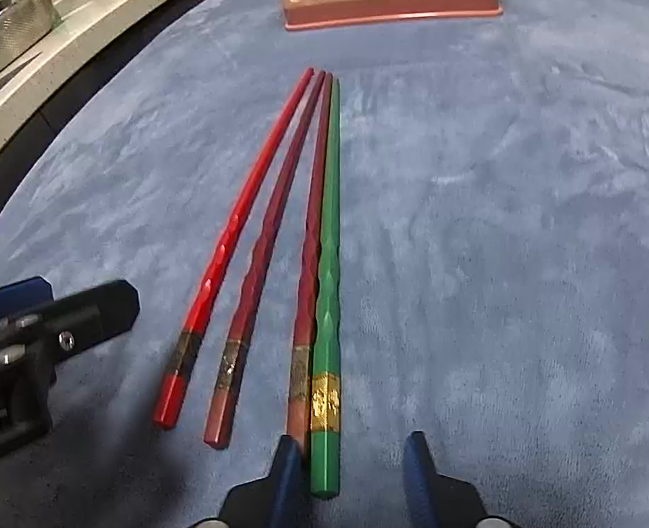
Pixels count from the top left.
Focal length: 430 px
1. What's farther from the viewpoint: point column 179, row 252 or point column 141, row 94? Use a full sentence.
Measured from the camera, the farther of point column 179, row 252 and point column 141, row 94 is point column 141, row 94.
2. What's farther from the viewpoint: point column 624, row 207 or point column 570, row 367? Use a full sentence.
Measured from the camera, the farther of point column 624, row 207 and point column 570, row 367 is point column 624, row 207.
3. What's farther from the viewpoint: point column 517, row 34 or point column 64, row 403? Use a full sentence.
Measured from the camera, the farther of point column 517, row 34 and point column 64, row 403 is point column 517, row 34.
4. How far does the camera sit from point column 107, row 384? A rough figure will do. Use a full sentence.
Looking through the camera, point column 107, row 384 is about 169 millimeters away.
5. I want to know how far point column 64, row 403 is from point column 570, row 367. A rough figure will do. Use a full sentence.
Between point column 64, row 403 and point column 570, row 367, the distance is 211 millimeters.
